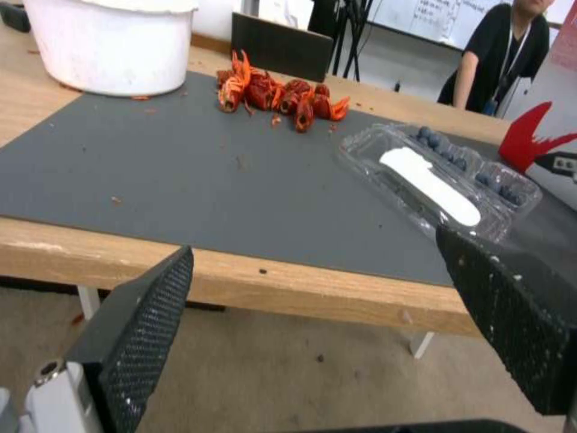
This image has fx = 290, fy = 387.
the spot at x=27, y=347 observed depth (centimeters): 94
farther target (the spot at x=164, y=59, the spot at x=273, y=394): spot at x=273, y=394
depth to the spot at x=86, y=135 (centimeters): 31
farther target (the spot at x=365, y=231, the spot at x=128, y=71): spot at x=128, y=71
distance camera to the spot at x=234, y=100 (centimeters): 43
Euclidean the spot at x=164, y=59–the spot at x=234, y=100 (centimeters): 10
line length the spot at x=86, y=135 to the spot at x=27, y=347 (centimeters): 97
